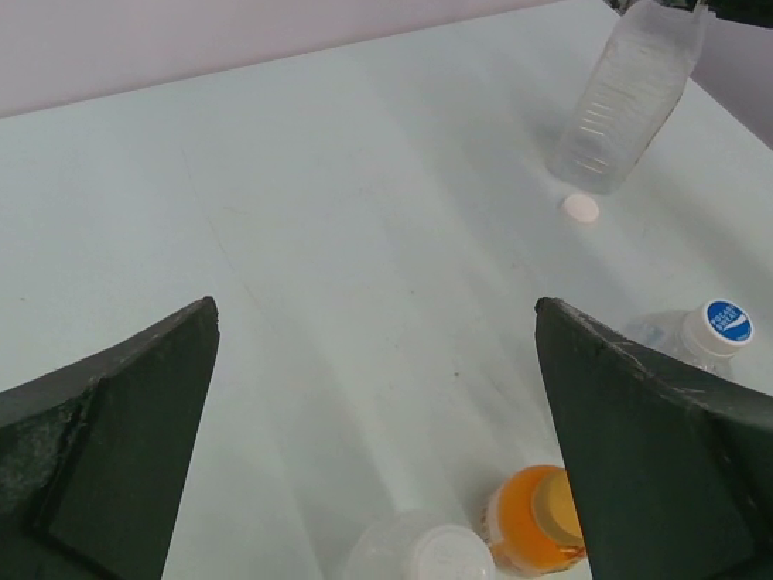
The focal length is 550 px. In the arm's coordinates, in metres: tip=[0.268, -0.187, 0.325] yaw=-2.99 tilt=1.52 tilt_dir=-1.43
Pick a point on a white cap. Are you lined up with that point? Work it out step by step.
White cap: at (451, 552)
Spot straight below the gripper: (338, 527)
Offset right in the image ~ 0.037 m
Offset up in the image ~ -0.045 m
Image right, in the arm's axes = (cos(yaw), sin(yaw)) = (cos(-2.99), sin(-2.99)) = (-0.989, -0.151)
Image up, in the arm's axes = (-sin(yaw), cos(yaw)) = (0.151, -0.989)
Move = offset right * image right + offset up * image up = 0.037 * (-0.989, -0.151) + (-0.045) * (0.151, -0.989) = (-0.043, 0.039) m
Target = tip + move = (0.268, -0.187) + (-0.043, 0.039) = (0.225, -0.148) m
Distance to move = sqrt((-0.043)**2 + 0.039**2) = 0.058 m
Lined up (within 0.02 m)? 0.058 >= 0.02, so no
